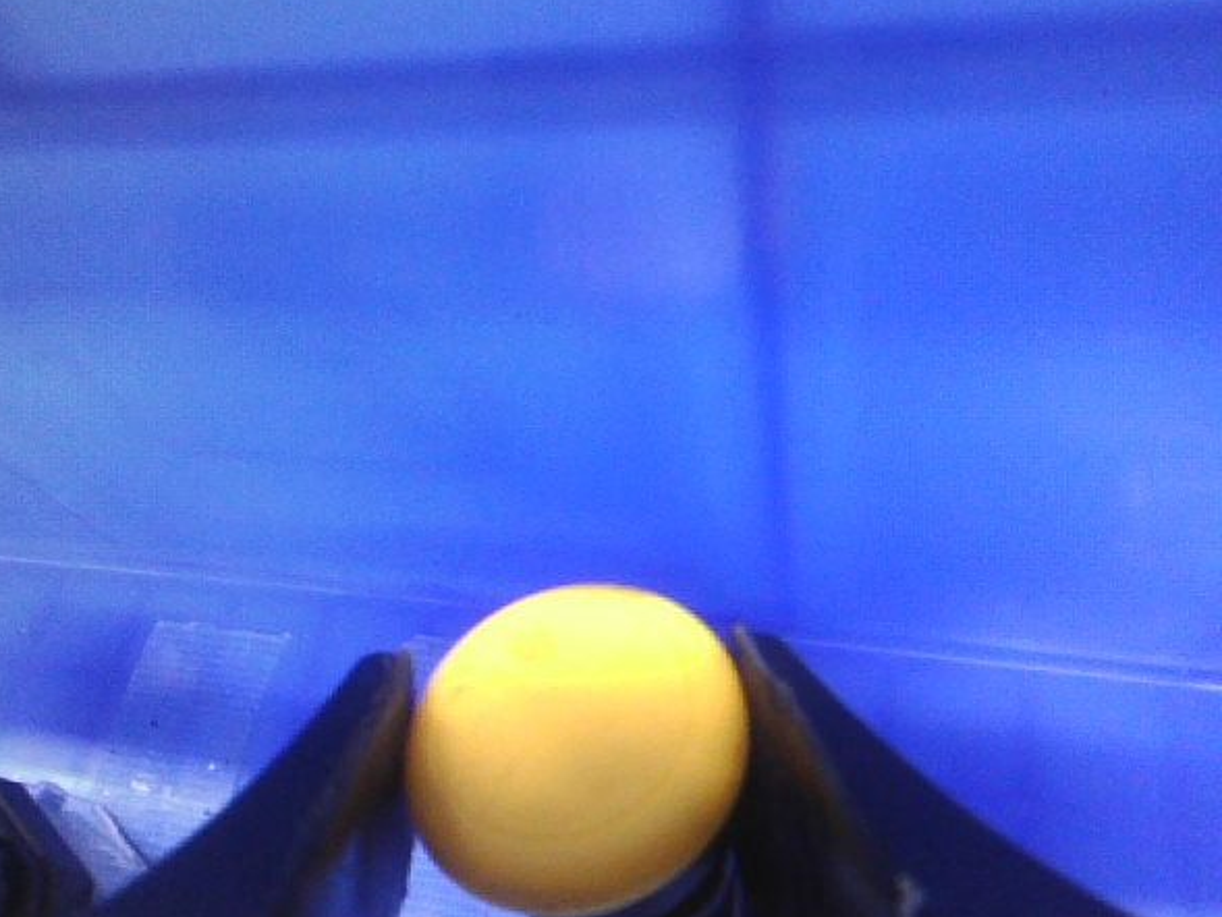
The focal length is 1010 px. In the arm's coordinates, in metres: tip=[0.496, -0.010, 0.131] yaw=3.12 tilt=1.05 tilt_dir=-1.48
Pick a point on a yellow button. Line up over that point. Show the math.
Yellow button: pixel (575, 747)
Spot straight below the gripper: (571, 725)
Gap right in the picture ≈ 0.005 m
Gap up in the picture ≈ -0.011 m
Picture right, in the arm's axes = (cos(yaw), sin(yaw)) = (cos(3.12), sin(3.12)) = (-1.000, 0.022)
Picture up, in the arm's axes = (-sin(yaw), cos(yaw)) = (-0.022, -1.000)
Move = gap right * picture right + gap up * picture up = 0.005 * (-1.000, 0.022) + (-0.011) * (-0.022, -1.000) = (-0.005, 0.011) m
Goal = tip + move = (0.496, -0.010) + (-0.005, 0.011) = (0.491, 0.001) m
Length of the move = sqrt((-0.005)^2 + 0.011^2) = 0.012 m
Lined up already (within 0.02 m)? 0.012 < 0.02, so yes
